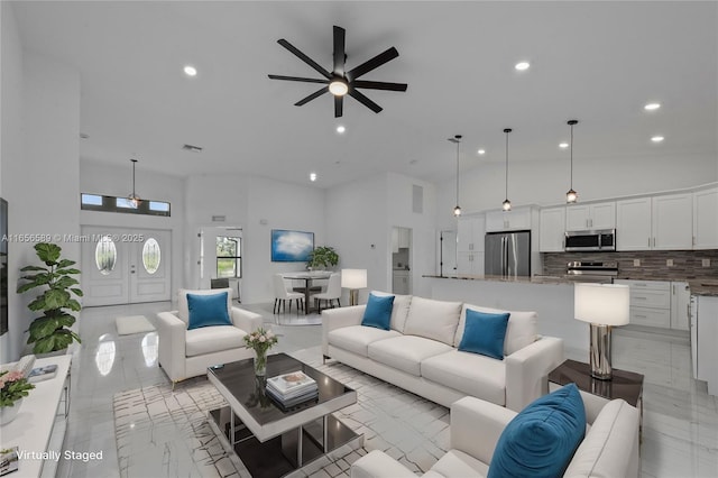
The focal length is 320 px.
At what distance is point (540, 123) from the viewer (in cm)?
491

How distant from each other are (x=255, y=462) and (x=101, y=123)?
18.8 feet

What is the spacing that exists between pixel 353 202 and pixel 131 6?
20.5ft

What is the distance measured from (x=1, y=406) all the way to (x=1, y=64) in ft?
9.02

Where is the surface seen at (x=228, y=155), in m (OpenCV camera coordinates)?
(-2.71, -1.73, 6.64)

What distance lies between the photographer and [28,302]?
341cm

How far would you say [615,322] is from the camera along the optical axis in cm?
215

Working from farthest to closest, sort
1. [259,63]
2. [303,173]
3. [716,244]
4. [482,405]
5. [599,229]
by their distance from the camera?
[303,173] → [599,229] → [716,244] → [259,63] → [482,405]

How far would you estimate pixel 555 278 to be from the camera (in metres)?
4.41

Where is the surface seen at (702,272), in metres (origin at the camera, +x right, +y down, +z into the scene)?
(5.53, 0.53, 5.16)

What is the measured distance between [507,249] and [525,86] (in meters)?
3.80

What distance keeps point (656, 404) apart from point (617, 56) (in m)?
3.25

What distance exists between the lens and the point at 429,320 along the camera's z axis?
331 cm

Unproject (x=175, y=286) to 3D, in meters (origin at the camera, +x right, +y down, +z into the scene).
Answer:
(-4.79, 1.24, 8.36)

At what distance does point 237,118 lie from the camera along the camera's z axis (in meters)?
4.93

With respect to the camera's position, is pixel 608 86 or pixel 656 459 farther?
pixel 608 86

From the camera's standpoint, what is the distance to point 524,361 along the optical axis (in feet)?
7.17

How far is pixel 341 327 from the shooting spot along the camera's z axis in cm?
379

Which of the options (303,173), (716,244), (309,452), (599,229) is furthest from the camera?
(303,173)

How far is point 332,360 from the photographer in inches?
152

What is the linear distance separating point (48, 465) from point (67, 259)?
2474 millimetres

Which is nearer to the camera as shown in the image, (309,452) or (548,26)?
(309,452)

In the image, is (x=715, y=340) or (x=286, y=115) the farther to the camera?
(x=286, y=115)
